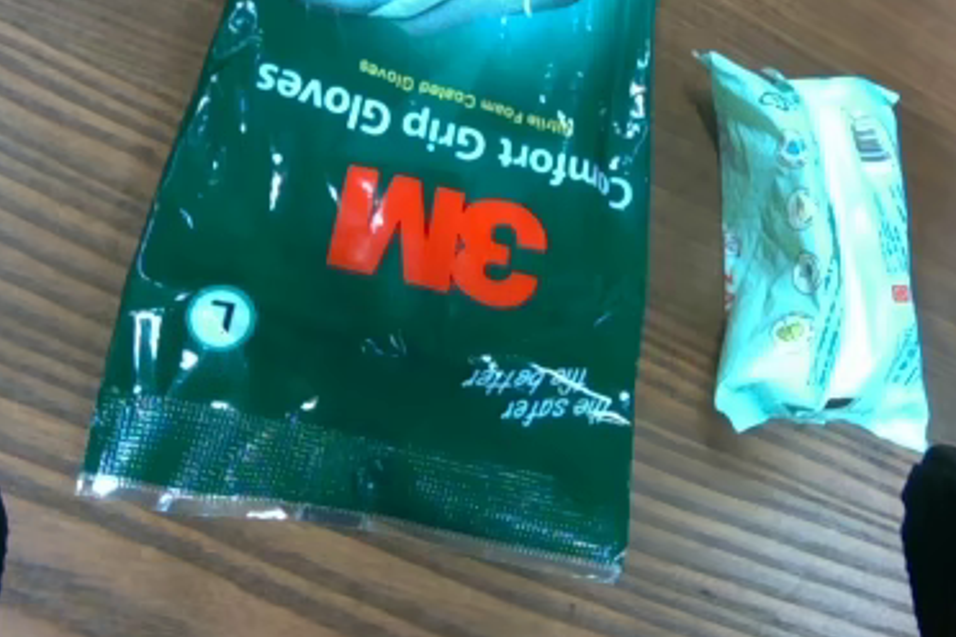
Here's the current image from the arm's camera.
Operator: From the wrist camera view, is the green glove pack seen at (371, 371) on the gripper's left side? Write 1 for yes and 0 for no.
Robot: 1
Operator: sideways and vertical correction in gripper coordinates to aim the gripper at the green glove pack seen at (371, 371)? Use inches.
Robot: Aligning the claw with the green glove pack seen at (371, 371) in the gripper's frame takes 1.0 in to the left and 2.3 in down.
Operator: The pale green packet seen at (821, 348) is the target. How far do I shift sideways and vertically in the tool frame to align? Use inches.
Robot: Shift 4.0 in to the right and 2.9 in down.
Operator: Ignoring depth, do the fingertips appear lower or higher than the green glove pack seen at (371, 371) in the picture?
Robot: The fingertips are lower in the picture.
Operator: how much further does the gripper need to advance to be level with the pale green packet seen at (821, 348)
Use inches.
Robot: The pale green packet seen at (821, 348): 5.1 in.
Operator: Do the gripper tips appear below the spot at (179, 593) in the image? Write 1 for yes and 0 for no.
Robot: 0.
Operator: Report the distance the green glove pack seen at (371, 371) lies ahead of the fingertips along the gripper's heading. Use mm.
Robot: Roughly 101 mm.
